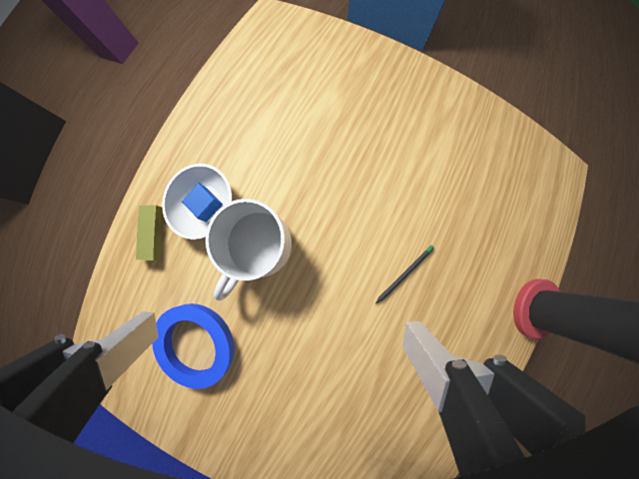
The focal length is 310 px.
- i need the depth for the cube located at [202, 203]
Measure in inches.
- about 13.9 inches
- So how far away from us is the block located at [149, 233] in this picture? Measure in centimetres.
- about 36.9 centimetres
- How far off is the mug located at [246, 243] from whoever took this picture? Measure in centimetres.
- about 38.5 centimetres
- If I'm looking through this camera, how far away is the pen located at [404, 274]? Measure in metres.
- about 0.377 metres
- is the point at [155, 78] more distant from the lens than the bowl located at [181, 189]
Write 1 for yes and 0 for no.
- 1
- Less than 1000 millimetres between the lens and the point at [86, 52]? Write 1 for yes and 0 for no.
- 0
